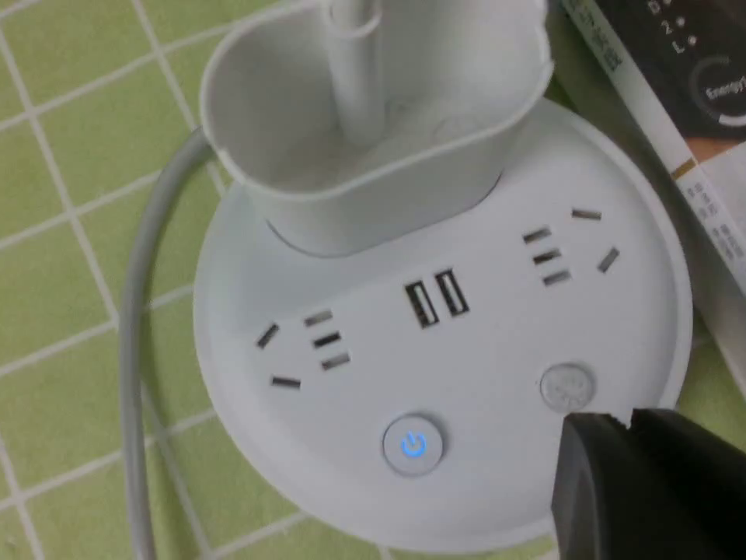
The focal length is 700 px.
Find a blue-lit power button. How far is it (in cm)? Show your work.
Location: (413, 438)
Opposite edges: (391, 424), (434, 467)
Size in pixels = sqrt((434 - 391)^2 + (467 - 424)^2) = 61 px
True size: about 1.5 cm
Distance from the camera = focal length * true size / size in pixels = 700 * 1.5 / 61 = 17.2 cm
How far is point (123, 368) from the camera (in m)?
0.21
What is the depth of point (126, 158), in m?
0.23
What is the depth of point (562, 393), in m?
0.18
